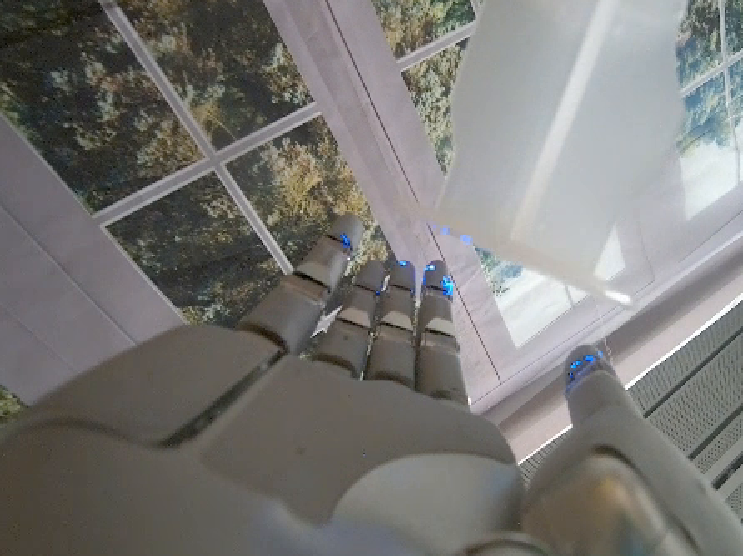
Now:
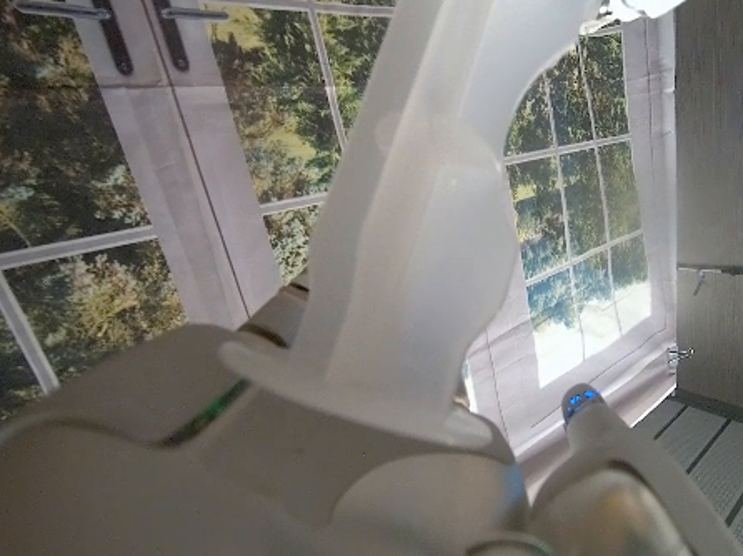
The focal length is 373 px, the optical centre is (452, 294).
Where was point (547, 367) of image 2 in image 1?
[695, 196]
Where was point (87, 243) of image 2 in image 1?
[273, 129]
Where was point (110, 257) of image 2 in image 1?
[292, 139]
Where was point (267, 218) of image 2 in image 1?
[405, 74]
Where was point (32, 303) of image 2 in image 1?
[251, 190]
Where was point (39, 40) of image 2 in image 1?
out of view
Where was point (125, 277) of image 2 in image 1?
[307, 156]
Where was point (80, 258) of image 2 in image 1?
[272, 145]
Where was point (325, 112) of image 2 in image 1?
out of view
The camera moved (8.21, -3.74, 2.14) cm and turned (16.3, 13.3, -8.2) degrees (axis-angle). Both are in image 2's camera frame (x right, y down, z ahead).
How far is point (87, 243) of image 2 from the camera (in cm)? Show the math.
In image 1: (273, 129)
Lens distortion: small, but non-square pixels can throw off triangulation
Depth by eye: about 34.4 cm
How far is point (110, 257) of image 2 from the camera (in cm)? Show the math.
In image 1: (292, 139)
Lens distortion: small, but non-square pixels can throw off triangulation
Depth by eye: about 35.4 cm
